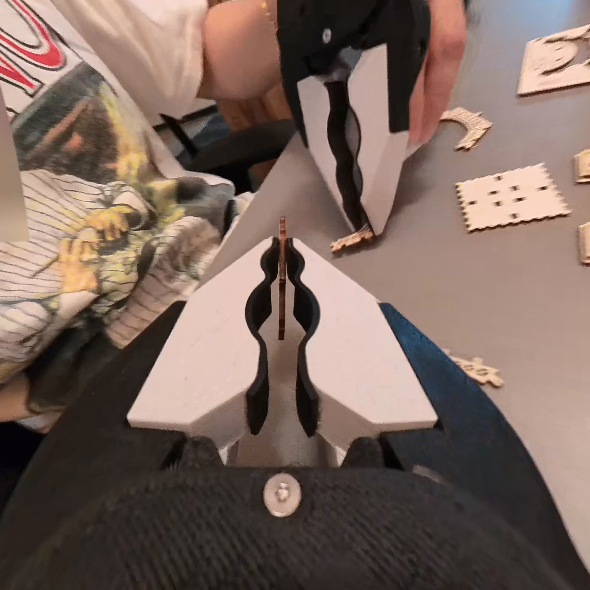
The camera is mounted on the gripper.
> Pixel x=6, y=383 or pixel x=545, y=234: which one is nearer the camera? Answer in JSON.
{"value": "pixel x=545, y=234"}
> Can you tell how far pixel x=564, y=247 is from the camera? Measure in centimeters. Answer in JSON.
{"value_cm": 16.7}
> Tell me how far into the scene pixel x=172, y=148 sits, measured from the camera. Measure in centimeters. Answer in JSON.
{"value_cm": 189.4}
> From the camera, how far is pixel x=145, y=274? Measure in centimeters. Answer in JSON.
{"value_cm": 27.3}
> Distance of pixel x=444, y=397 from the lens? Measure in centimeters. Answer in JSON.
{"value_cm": 7.2}
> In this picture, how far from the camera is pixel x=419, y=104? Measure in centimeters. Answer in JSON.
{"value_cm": 18.3}
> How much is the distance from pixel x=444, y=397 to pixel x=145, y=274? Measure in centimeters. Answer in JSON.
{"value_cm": 26.1}
